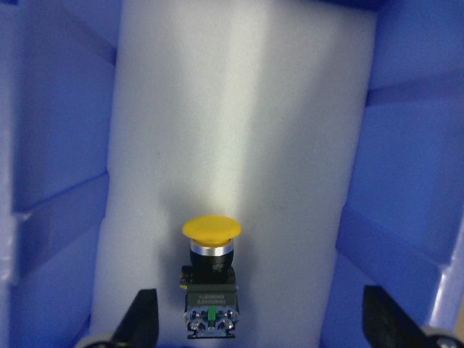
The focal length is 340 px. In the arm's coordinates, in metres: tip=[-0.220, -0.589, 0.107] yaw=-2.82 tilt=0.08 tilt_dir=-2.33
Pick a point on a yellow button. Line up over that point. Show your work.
Yellow button: pixel (213, 231)
Going straight down, the gripper lands at: (241, 242)
Offset right in the picture ≈ -0.020 m
Offset up in the picture ≈ 0.016 m
Picture right, in the arm's axes = (cos(yaw), sin(yaw)) = (cos(-2.82), sin(-2.82)) = (-0.949, -0.316)
Picture up, in the arm's axes = (-sin(yaw), cos(yaw)) = (0.316, -0.949)
Move = offset right * picture right + offset up * picture up = -0.020 * (-0.949, -0.316) + 0.016 * (0.316, -0.949) = (0.024, -0.009) m
New position = tip + move = (-0.220, -0.589) + (0.024, -0.009) = (-0.196, -0.598) m
Distance to move = sqrt(0.024^2 + (-0.009)^2) = 0.026 m
Lined up already (within 0.02 m)? 0.026 >= 0.02, so no
